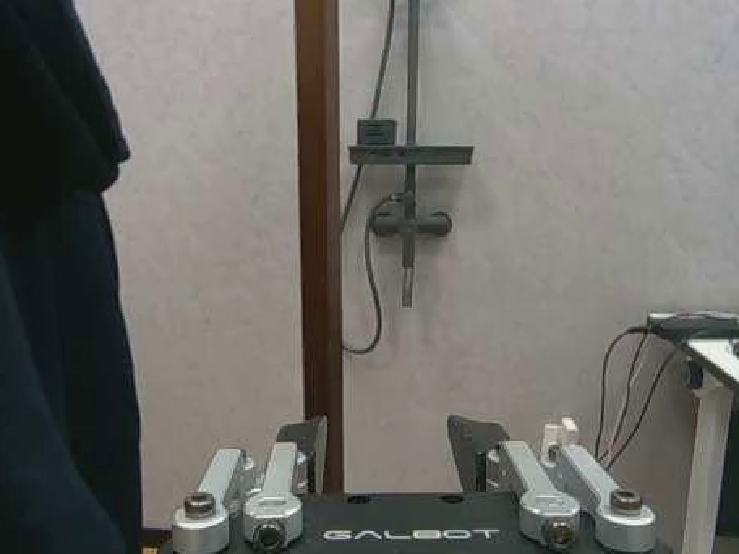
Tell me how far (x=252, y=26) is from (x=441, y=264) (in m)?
0.737

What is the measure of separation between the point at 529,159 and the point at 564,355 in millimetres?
494

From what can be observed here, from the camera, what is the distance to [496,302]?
1595mm

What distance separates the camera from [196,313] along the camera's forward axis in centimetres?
167.7

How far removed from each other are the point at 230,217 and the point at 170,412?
56.7 centimetres

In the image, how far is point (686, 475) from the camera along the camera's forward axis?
1610mm

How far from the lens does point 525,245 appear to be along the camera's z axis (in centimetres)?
156.4

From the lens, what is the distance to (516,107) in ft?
4.953

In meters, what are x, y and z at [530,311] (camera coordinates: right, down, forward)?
(0.401, 0.087, 1.591)

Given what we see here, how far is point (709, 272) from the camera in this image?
153.2 centimetres

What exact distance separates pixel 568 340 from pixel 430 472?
1.641 ft

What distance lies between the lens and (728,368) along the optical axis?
113.0cm

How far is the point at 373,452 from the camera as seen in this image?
5.568 ft

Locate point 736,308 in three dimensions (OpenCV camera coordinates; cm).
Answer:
(88.4, 7.7, 154.0)

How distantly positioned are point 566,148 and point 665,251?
34.5cm

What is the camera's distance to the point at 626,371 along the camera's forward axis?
158.8 cm

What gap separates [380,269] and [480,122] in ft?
1.405

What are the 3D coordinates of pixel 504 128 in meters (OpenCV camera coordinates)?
(0.320, -0.350, 1.521)
